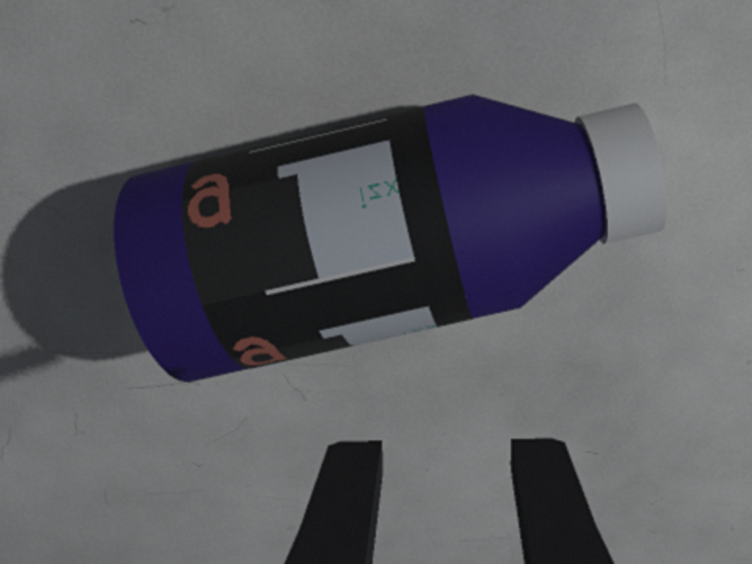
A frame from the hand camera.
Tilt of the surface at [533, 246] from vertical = 62°
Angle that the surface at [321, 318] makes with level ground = 14°
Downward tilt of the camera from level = 60°
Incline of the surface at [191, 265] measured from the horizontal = 28°
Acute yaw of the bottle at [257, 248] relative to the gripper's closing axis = 12°
